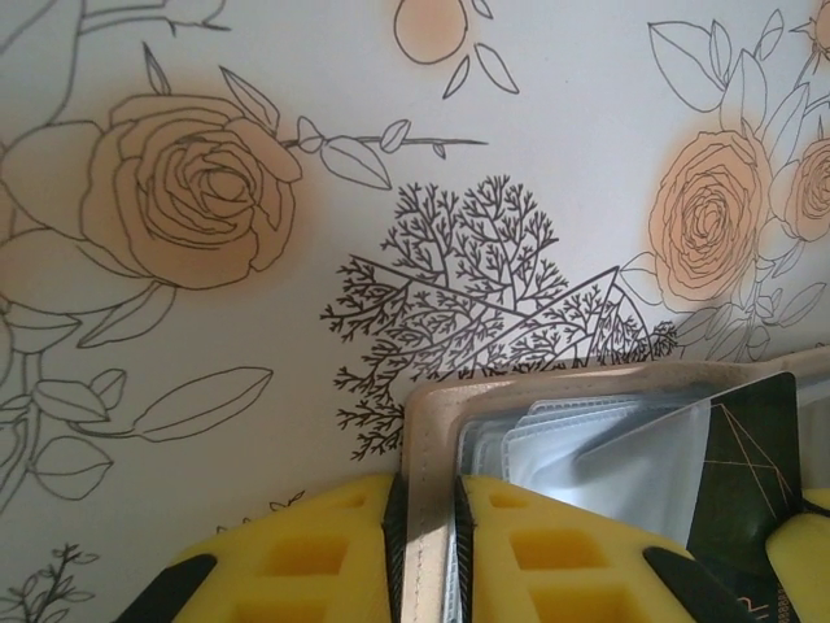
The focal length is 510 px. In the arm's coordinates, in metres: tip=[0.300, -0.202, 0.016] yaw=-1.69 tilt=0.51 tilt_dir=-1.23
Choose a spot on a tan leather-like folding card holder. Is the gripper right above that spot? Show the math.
Tan leather-like folding card holder: at (435, 396)
Going straight down, the gripper lands at: (428, 496)
Error right in the image ≈ 0.003 m
Error up in the image ≈ 0.019 m
Image right, in the arm's axes = (cos(yaw), sin(yaw)) = (cos(-1.69), sin(-1.69)) = (-0.119, -0.993)
Image up, in the arm's axes = (-sin(yaw), cos(yaw)) = (0.993, -0.119)
Move = error right × image right + error up × image up = 0.003 × (-0.119, -0.993) + 0.019 × (0.993, -0.119) = (0.019, -0.005) m
Target = tip + move = (0.300, -0.202) + (0.019, -0.005) = (0.319, -0.207) m
Length of the move = √(0.019² + (-0.005)²) = 0.01965 m
Lined up (within 0.02 m)? 0.01965 < 0.02, so yes
